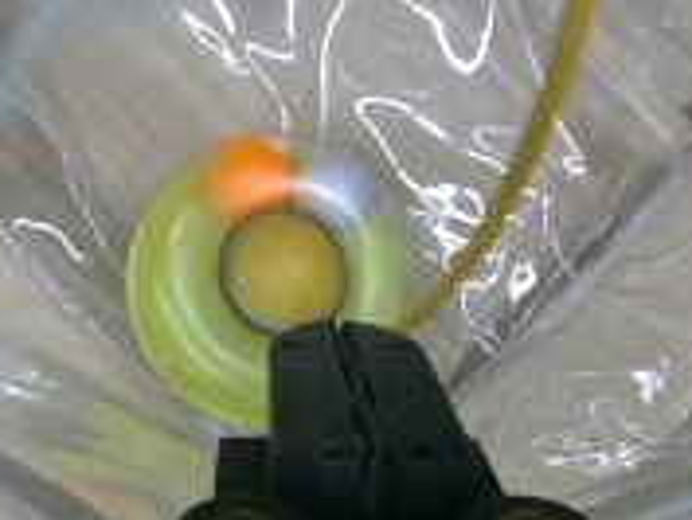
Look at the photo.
- small orange ball in frame: Yes.
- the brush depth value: Not visible.
